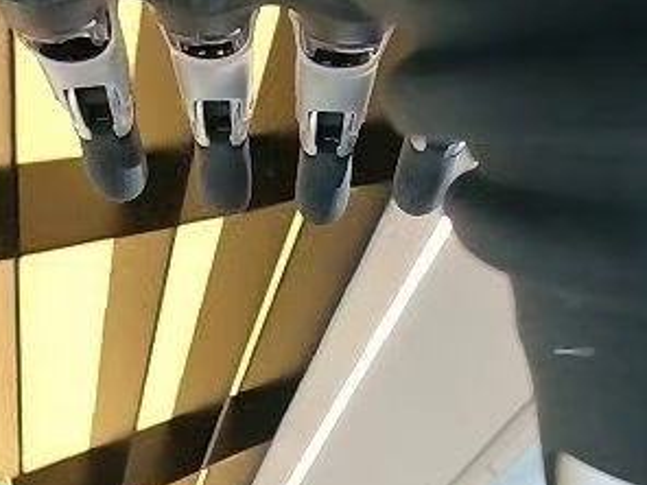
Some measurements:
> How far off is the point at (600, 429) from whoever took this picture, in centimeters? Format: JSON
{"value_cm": 8}
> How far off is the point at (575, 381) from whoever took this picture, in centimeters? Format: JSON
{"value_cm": 8}
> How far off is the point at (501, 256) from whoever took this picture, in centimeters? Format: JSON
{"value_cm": 7}
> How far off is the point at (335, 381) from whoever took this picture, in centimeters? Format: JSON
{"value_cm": 111}
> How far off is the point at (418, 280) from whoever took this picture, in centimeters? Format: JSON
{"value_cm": 97}
